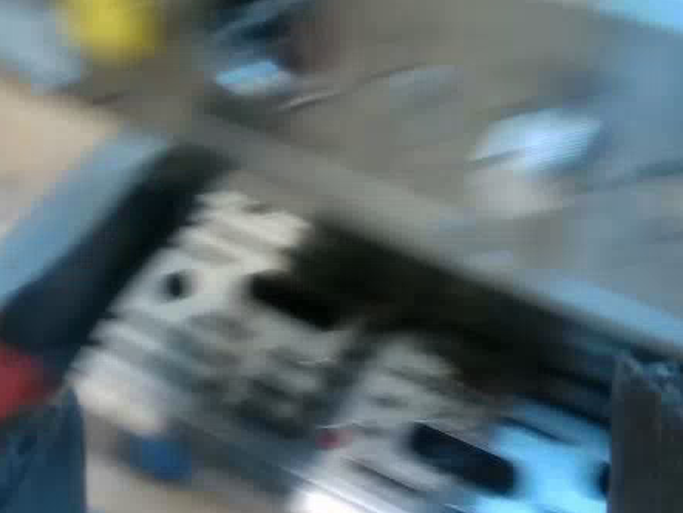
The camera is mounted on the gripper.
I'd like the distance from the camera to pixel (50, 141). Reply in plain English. The camera is 25.1 inches from pixel (50, 141).
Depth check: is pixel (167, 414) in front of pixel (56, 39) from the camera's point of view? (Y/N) N
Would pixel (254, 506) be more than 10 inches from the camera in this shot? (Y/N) Y
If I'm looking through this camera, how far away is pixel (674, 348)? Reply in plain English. That's 9.4 inches.
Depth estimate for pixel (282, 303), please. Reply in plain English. 18.0 inches.
